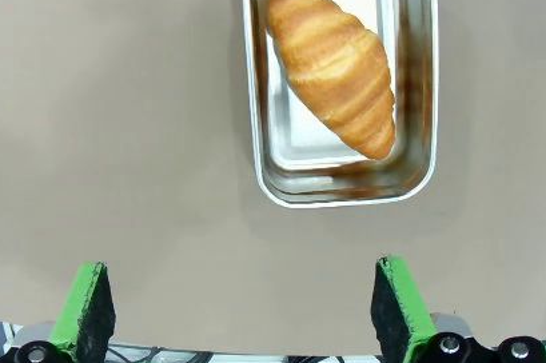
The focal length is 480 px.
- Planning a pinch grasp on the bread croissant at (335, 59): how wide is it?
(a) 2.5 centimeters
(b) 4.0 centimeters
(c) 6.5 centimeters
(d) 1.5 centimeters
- (c) 6.5 centimeters
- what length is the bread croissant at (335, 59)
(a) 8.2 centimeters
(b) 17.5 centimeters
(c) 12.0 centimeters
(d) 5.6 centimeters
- (c) 12.0 centimeters
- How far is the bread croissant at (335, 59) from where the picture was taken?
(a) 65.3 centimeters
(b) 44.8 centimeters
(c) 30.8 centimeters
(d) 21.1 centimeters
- (c) 30.8 centimeters
